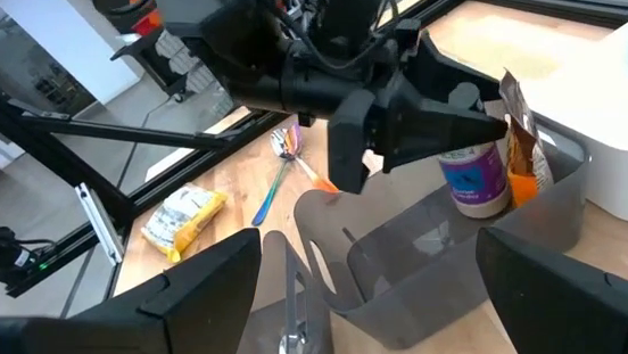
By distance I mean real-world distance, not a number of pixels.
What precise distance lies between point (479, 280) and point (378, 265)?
0.355 feet

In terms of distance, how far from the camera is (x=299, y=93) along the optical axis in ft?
0.893

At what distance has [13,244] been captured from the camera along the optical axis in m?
0.721

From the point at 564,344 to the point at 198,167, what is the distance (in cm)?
66.8

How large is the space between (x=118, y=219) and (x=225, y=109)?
2378 mm

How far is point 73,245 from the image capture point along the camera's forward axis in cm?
72.9

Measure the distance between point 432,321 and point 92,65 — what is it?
5.493 m

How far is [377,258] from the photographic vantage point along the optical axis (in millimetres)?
345

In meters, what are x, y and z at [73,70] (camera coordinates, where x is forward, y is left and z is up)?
(4.665, 2.976, 1.324)

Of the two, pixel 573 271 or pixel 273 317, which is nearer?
pixel 573 271

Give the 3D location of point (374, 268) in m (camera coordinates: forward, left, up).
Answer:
(0.339, -0.057, -0.085)

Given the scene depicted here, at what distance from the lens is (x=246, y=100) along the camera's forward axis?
11.65 inches

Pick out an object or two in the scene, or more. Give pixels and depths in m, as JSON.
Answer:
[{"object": "purple label", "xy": [474, 181], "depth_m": 0.270}]

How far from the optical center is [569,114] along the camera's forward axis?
329 mm

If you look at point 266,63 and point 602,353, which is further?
point 266,63

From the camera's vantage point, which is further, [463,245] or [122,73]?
[122,73]

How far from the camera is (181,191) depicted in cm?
59.0

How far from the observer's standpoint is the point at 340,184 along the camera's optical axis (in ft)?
0.751
